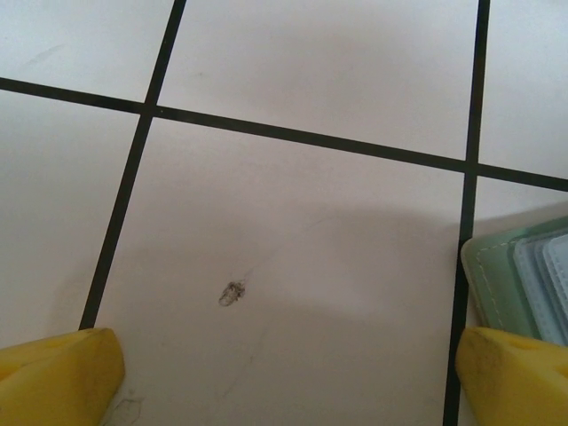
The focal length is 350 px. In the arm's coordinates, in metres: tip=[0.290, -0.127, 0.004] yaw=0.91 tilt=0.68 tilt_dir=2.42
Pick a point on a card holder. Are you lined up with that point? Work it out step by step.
Card holder: at (515, 276)
Where the gripper would land if lowered vertically: (287, 342)
Error right in the image: about 0.064 m
Error up in the image: about 0.018 m
Image right, in the arm's axes = (cos(yaw), sin(yaw)) = (cos(0.91), sin(0.91)) = (0.614, 0.790)
Image up, in the arm's axes = (-sin(yaw), cos(yaw)) = (-0.790, 0.614)
Move = error right * image right + error up * image up = 0.064 * (0.614, 0.790) + 0.018 * (-0.790, 0.614) = (0.025, 0.062) m
Target = tip + move = (0.290, -0.127) + (0.025, 0.062) = (0.315, -0.065) m
Length of the move = sqrt(0.025^2 + 0.062^2) = 0.067 m
Lined up (within 0.02 m)? 0.067 >= 0.02, so no
